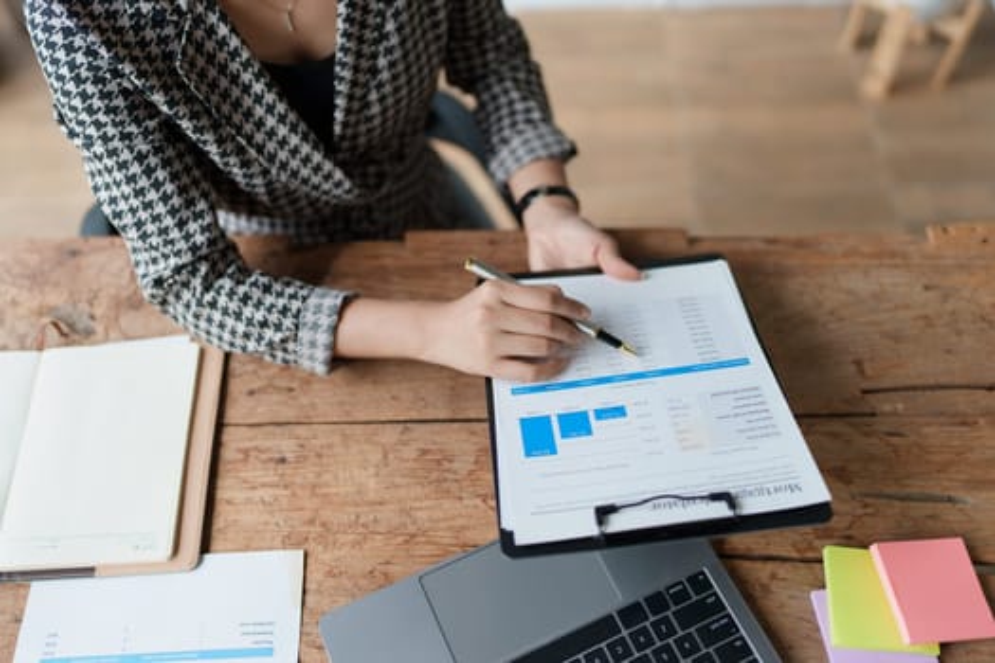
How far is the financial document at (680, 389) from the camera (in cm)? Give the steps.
Opposite edges: (494, 489), (829, 489)
Physical size: about 31.6 cm
Size in the image = 829 - 494 = 335 px
Focal length: about 830 px
Depth = focal length * physical size / size in the image = 830 * 31.6 / 335 = 78.3 cm
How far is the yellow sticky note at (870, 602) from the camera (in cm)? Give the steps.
Opposite edges: (831, 643), (938, 644)
Physical size: about 9.7 cm
Size in the image = sqrt((938 - 831)^2 + (644 - 643)^2) = 107 px
Depth = focal length * physical size / size in the image = 830 * 9.7 / 107 = 75.2 cm
